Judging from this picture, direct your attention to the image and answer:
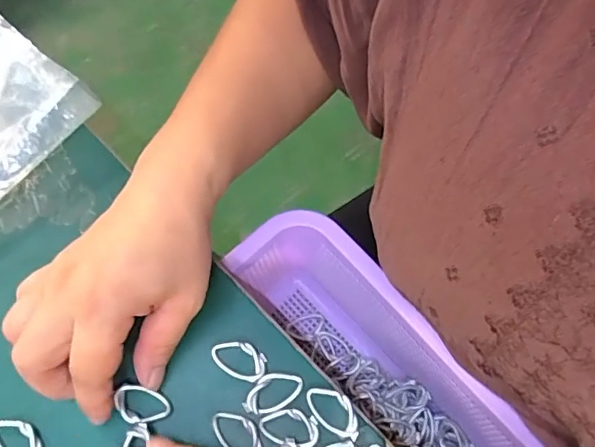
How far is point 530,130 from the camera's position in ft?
0.568

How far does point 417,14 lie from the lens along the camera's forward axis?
0.200m

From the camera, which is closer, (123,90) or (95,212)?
(95,212)

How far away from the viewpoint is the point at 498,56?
0.174 m

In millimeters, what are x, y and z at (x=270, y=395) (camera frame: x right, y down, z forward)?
(-15, 94, 266)

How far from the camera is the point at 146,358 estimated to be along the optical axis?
256 millimetres

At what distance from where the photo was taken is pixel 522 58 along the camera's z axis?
17.0cm

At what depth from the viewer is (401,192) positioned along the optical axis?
0.232 meters

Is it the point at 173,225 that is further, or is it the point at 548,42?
the point at 173,225

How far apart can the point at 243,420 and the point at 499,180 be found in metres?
0.178

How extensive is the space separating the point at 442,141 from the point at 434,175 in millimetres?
15

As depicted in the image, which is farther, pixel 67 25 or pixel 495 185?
pixel 67 25

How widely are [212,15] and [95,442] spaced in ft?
4.321

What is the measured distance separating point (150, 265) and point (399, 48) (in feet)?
0.499

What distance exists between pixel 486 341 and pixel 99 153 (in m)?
0.261

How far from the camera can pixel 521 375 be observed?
0.206 meters

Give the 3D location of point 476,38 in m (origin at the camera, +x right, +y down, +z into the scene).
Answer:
(0.065, -0.067, 0.178)

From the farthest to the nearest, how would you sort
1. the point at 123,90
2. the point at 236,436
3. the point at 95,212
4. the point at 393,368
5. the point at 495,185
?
the point at 123,90 → the point at 393,368 → the point at 95,212 → the point at 236,436 → the point at 495,185

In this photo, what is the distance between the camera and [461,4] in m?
0.182

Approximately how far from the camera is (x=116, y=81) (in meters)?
1.283

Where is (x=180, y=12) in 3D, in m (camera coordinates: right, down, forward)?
(-0.325, -0.585, 1.362)

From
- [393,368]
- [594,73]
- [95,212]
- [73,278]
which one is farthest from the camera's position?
[393,368]

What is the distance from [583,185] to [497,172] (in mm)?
29
